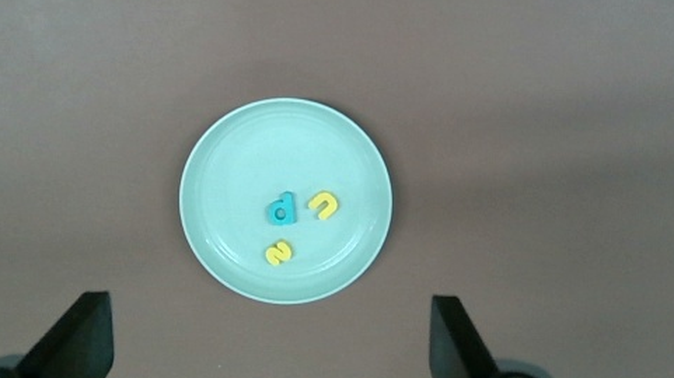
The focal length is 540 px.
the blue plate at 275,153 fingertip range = 0.358 metres.
